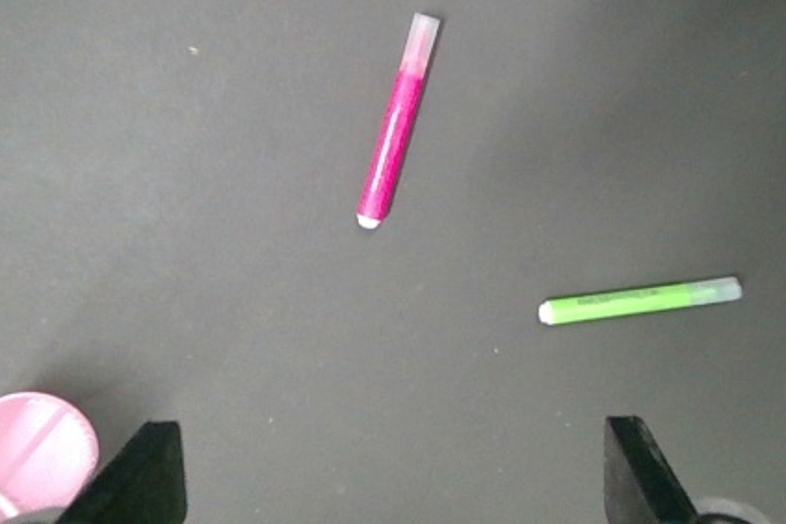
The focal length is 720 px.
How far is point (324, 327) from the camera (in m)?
0.473
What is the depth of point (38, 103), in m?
0.431
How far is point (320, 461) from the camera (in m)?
0.494
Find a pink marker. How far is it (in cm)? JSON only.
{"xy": [409, 82], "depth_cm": 43.5}
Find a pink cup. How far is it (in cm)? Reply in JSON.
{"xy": [25, 456], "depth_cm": 41.6}
